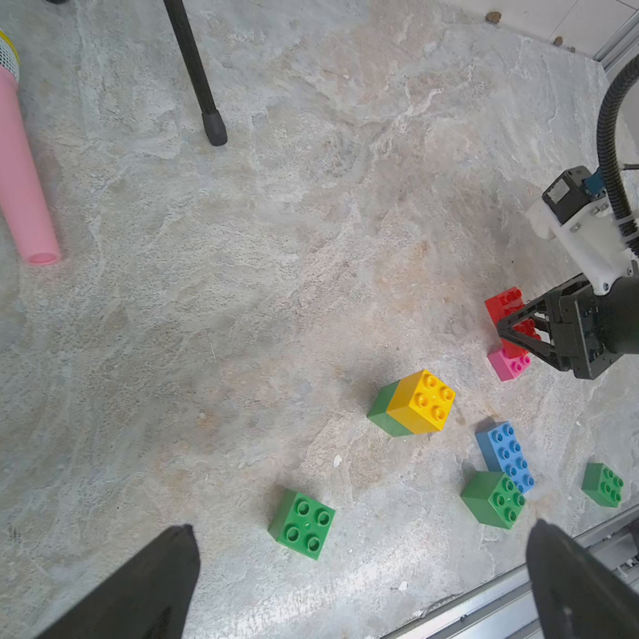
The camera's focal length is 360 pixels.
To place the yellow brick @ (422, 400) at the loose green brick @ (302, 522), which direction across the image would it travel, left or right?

Left.

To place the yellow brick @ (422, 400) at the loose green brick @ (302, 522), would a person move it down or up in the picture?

Down.

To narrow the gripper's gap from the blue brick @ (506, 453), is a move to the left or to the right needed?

Right.

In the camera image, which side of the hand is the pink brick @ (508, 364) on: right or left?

Right.

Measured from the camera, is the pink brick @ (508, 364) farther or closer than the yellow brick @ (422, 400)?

Farther.

